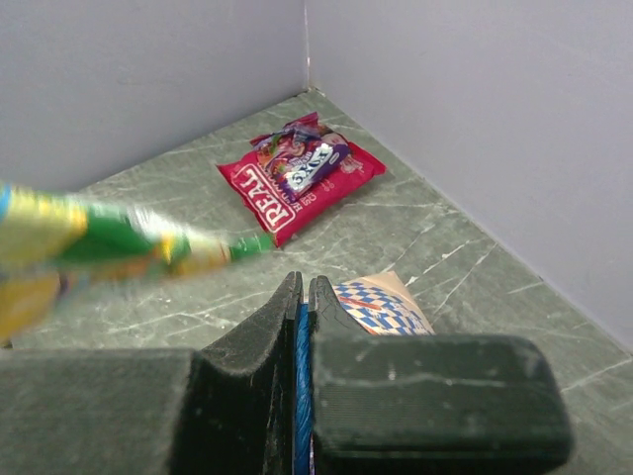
Work out how far the spot at pixel [329, 196] is from the camera's viewpoint.
A) 33.7 centimeters B) 17.3 centimeters C) 8.8 centimeters D) 65.9 centimeters
D)
Judging by depth only, is the spot at pixel [167, 330] nearer to the viewer than the spot at pixel [258, 183]?
A) Yes B) No
A)
What is the depth value of the spot at pixel [320, 180]?
A) 113.4 centimeters B) 66.3 centimeters
B)
I want to know how far the spot at pixel [590, 107] is from the camera.
A) 76.8 centimeters B) 43.4 centimeters C) 135.7 centimeters D) 24.6 centimeters
B)
What's the z-distance of the spot at pixel [403, 200] from the camera?
A) 38.4 centimeters B) 70.7 centimeters C) 20.8 centimeters
B)
So is the spot at pixel [531, 156] further from the camera than 98 centimeters, would you say?
A) No B) Yes
A)
